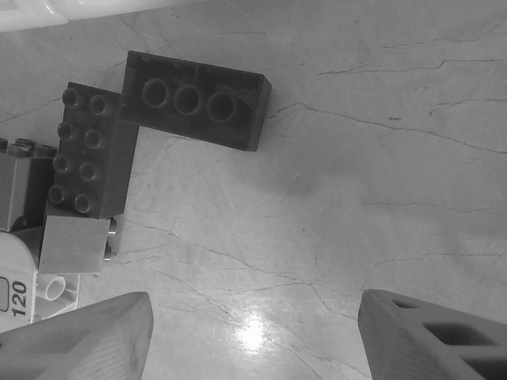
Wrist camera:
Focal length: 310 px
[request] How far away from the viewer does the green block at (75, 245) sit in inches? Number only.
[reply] 6.2
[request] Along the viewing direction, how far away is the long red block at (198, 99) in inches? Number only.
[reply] 5.3
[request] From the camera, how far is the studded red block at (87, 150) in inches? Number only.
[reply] 6.0
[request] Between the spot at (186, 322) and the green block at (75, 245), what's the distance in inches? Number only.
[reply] 2.8
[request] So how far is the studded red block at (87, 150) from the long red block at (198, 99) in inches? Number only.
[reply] 2.5
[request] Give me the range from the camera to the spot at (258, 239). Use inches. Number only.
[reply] 6.1
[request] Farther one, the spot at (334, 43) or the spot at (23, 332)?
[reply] spot at (334, 43)
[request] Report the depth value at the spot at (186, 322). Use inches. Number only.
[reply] 6.7
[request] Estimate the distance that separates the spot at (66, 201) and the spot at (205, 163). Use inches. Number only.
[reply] 2.9
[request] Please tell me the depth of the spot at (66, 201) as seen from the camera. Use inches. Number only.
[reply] 6.1
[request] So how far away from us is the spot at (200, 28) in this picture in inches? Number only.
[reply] 6.0
